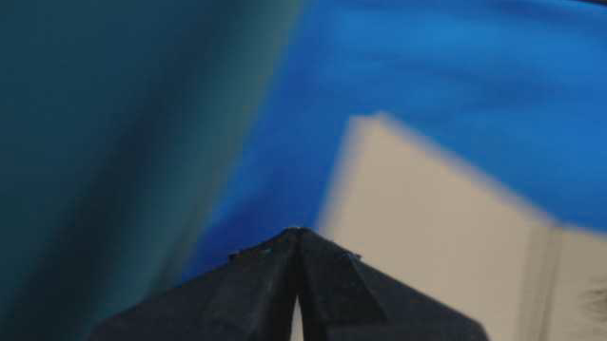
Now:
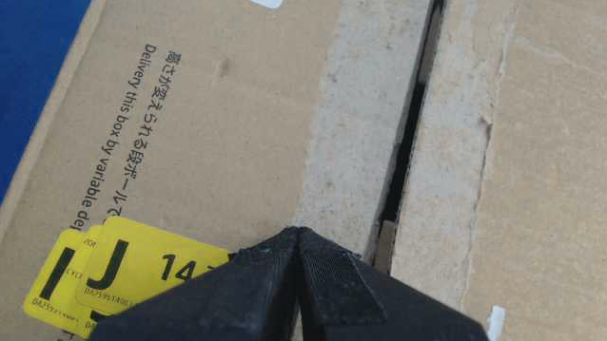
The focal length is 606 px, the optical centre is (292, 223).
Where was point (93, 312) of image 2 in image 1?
out of view
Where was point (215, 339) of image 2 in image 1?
on the gripper
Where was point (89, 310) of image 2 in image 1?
out of view
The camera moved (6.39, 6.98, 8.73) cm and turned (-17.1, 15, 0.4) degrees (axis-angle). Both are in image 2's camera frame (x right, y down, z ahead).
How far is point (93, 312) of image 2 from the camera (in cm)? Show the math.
Same point in image 1: out of view, so can't triangulate
Estimated depth ≈ 16.6 cm
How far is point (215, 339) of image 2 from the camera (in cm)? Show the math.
Same point in image 1: it moves with the camera, so can't triangulate
Estimated depth ≈ 7.5 cm
